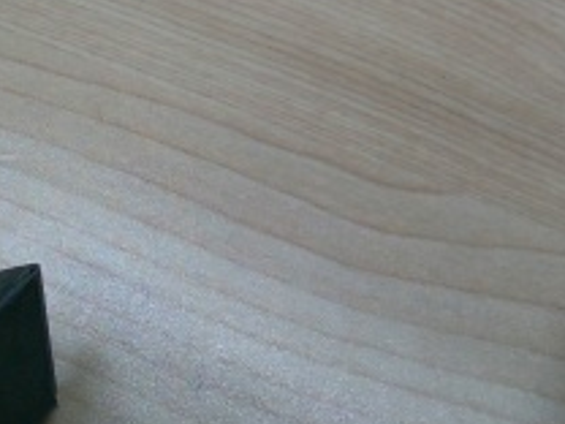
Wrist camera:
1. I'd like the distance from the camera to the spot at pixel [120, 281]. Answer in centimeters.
~10.5 centimeters
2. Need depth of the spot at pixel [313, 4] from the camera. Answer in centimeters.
~13.8 centimeters
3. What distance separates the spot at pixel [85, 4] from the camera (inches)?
~5.5 inches
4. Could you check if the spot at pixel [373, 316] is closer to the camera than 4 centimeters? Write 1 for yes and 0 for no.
0
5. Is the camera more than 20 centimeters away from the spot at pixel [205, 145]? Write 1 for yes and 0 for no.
0
